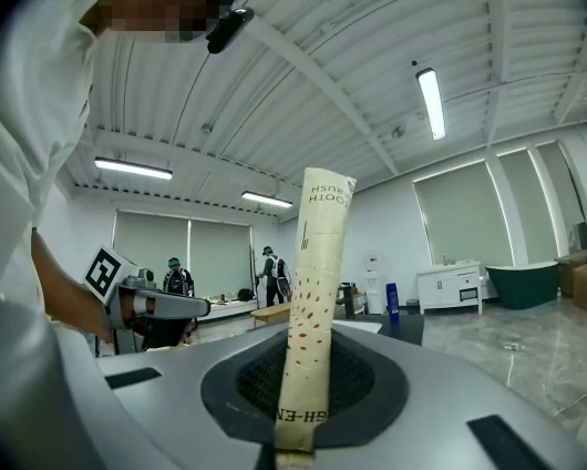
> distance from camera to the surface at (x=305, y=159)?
2.78 metres
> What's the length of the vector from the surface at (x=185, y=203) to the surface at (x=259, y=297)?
3.16 metres
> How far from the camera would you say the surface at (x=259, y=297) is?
4.47 metres
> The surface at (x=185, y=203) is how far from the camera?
3.84 metres
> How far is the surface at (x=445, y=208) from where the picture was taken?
2.43 metres
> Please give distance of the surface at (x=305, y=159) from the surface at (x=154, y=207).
3.56 metres
